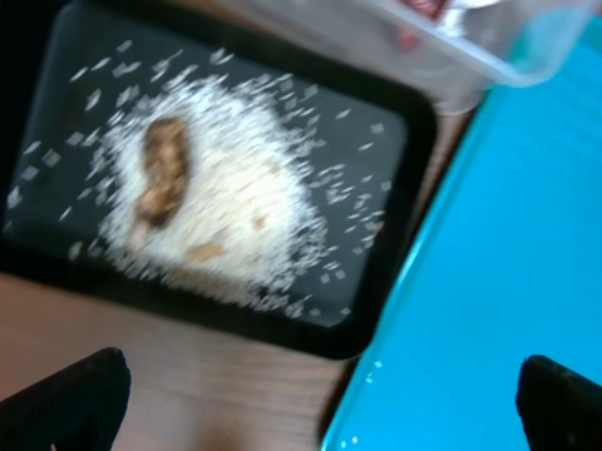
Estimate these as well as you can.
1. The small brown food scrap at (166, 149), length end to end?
7.0cm
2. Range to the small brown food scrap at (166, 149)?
25.5cm
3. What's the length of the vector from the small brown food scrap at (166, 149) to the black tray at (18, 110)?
9.9cm
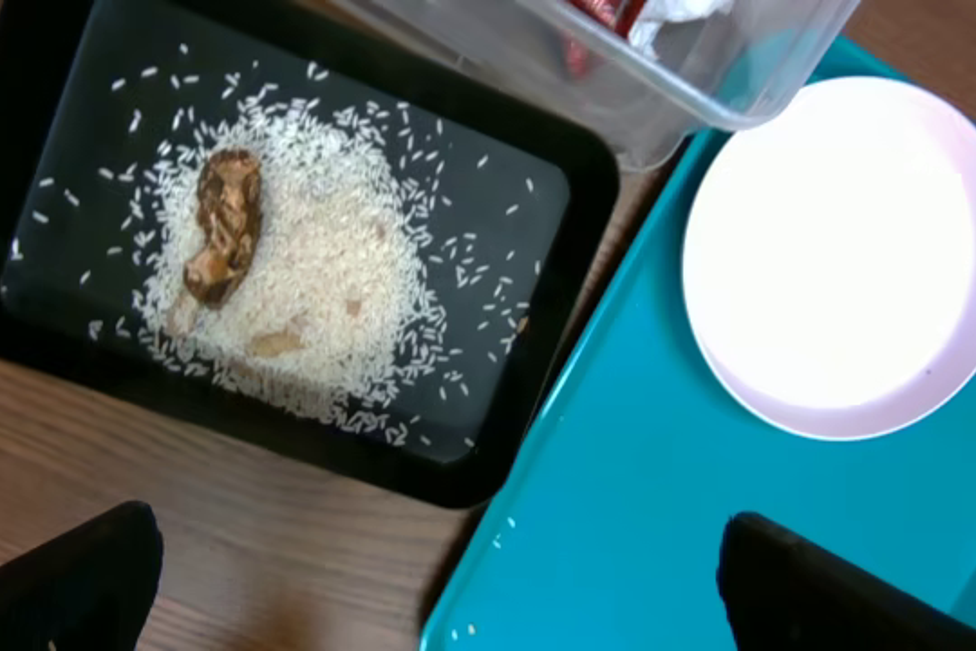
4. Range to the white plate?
31.7cm
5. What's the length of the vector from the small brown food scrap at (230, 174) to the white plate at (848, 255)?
32.2cm
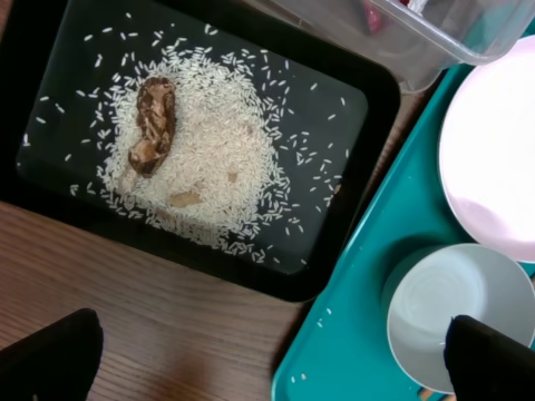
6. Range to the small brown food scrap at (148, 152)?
26.9cm
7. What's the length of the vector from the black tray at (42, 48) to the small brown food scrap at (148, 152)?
11.1cm
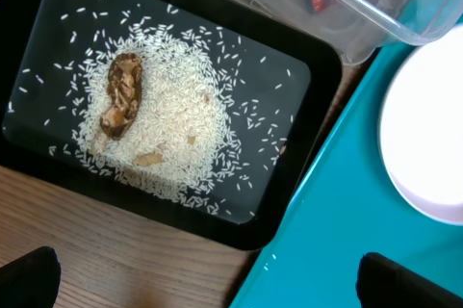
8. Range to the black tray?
27.9cm
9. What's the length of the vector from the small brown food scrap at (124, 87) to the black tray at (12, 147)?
12.0cm
